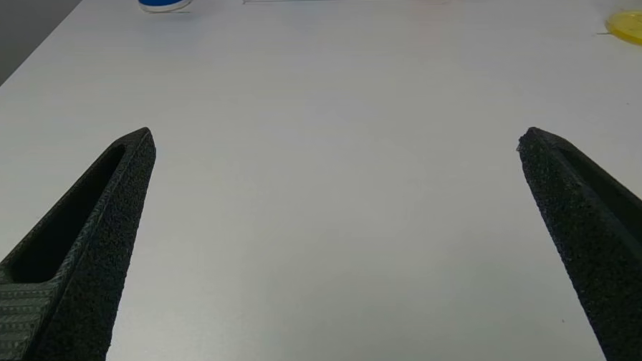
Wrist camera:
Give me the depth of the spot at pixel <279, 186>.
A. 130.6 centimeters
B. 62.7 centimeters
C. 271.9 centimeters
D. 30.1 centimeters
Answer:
D
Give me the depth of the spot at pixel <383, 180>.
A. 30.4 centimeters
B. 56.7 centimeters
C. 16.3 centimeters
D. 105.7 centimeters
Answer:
A
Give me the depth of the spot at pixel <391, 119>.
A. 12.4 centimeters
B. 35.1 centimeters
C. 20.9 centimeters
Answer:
B
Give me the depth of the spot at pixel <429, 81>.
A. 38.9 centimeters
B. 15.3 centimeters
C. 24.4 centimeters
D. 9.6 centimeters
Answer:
A
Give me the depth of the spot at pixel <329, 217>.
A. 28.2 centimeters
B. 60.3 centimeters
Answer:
A
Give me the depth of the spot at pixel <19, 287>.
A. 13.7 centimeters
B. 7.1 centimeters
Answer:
B
